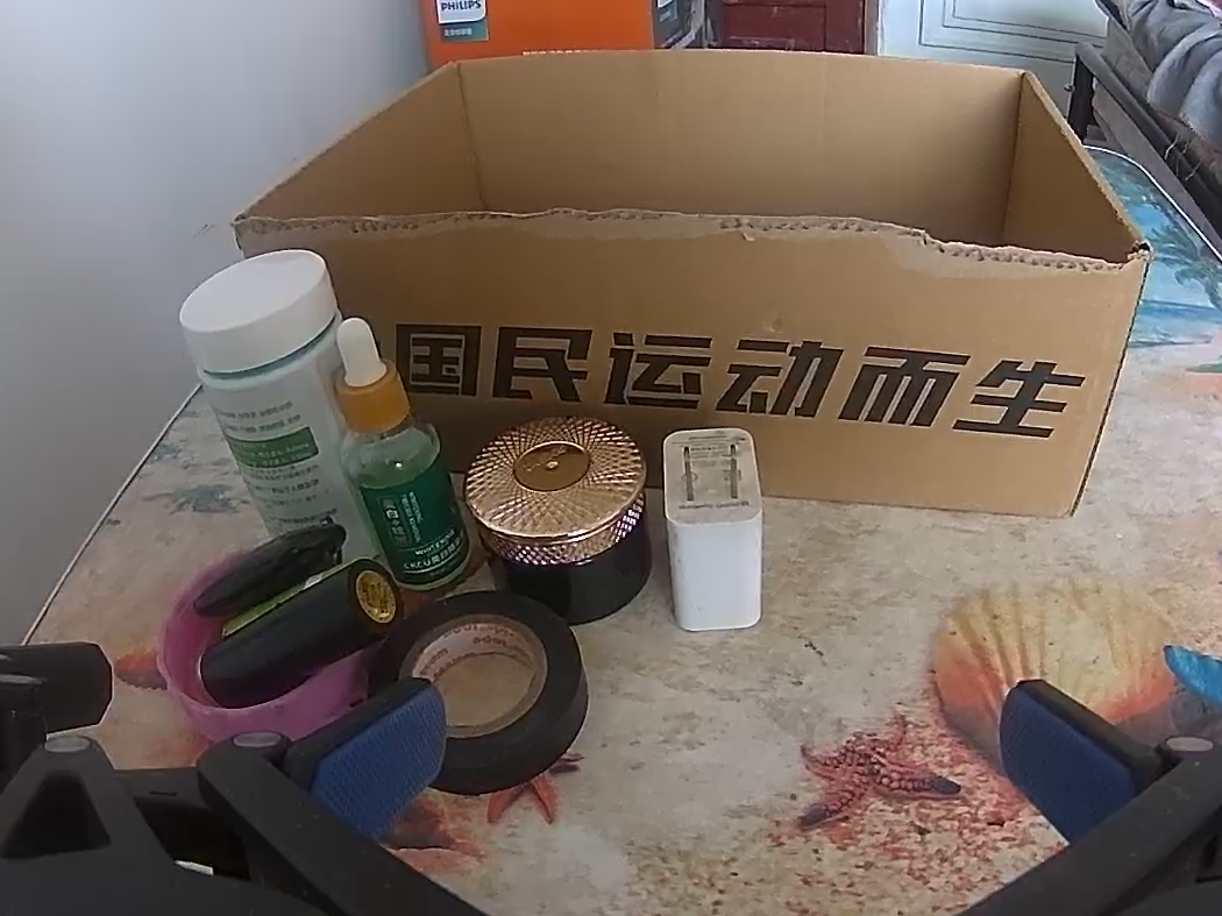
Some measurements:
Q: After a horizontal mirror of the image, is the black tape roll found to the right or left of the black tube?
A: left
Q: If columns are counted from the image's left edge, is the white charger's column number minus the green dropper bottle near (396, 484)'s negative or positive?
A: positive
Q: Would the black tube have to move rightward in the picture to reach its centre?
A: yes
